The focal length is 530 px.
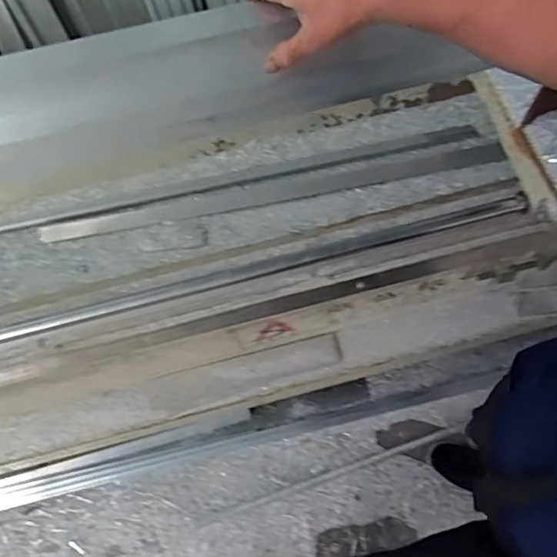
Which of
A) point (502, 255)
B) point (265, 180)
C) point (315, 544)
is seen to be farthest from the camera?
point (315, 544)

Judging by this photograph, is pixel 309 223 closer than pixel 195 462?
Yes

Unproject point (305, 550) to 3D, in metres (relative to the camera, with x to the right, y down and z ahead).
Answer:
(0.064, 0.660, 1.286)

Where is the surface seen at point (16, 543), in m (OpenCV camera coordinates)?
(-0.656, 0.664, 1.328)

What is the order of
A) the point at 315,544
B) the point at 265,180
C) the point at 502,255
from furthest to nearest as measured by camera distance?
the point at 315,544 > the point at 265,180 > the point at 502,255

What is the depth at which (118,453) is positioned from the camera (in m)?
1.38

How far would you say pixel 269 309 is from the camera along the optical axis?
98.9cm

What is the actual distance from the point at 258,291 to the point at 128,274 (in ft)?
0.93

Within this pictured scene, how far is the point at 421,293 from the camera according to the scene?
115.3 cm

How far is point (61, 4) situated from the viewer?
1453 millimetres

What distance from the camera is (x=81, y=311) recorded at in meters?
0.91

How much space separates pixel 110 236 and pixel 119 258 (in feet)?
0.20

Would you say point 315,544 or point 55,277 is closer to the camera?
point 55,277

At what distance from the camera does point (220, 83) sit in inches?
22.77

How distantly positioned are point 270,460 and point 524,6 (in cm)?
119.5

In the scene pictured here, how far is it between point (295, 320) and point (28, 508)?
2.870 feet

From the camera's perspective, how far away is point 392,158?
1169 mm

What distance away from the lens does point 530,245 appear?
3.407 ft

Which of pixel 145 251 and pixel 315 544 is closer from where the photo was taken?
pixel 145 251

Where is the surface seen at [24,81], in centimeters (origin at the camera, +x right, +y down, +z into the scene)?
(-26.3, -20.4, 54.8)

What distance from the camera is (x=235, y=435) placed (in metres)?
1.40

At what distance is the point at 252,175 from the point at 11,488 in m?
1.01

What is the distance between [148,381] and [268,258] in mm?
432
